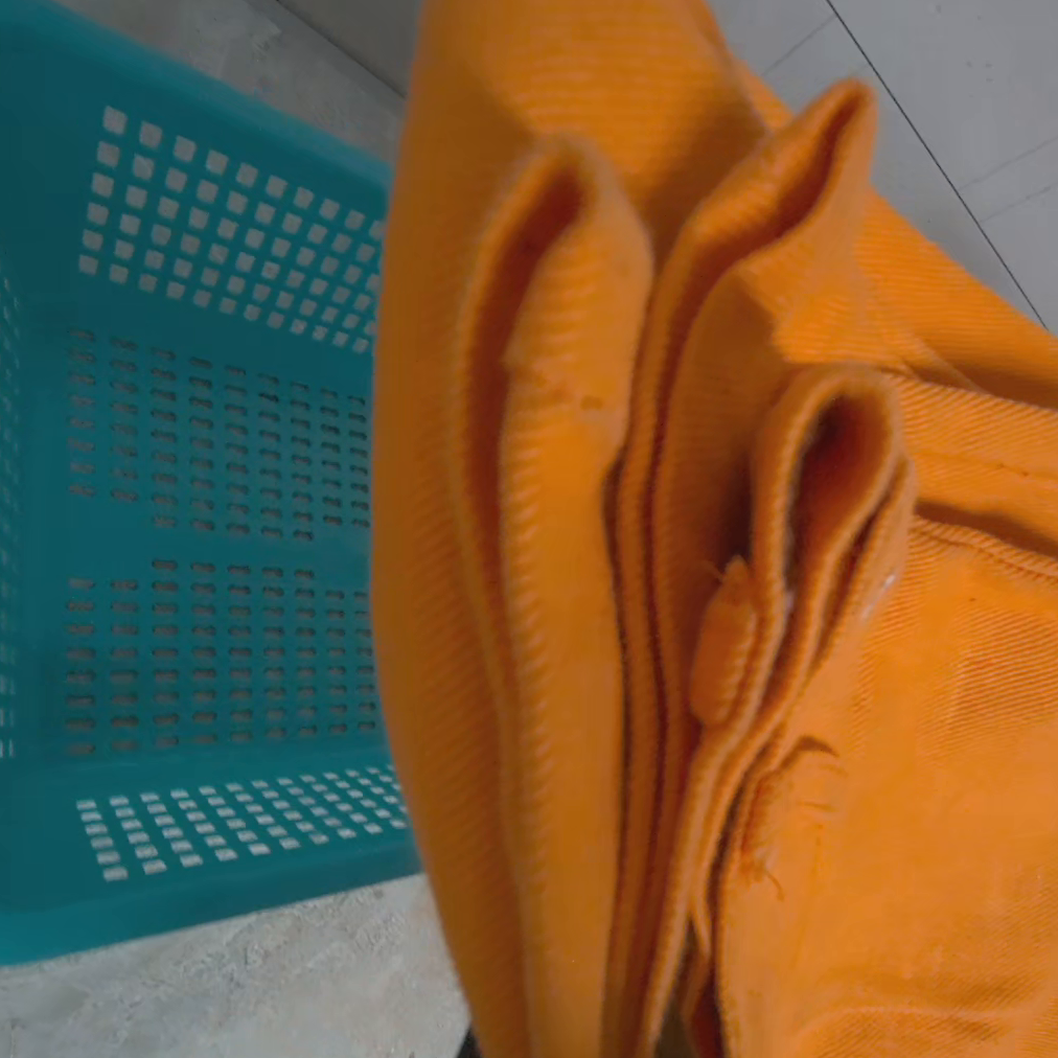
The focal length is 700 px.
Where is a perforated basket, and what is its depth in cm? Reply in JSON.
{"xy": [115, 671], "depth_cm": 29.1}
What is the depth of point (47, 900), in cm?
19.4
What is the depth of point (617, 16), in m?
0.08
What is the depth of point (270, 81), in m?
0.36
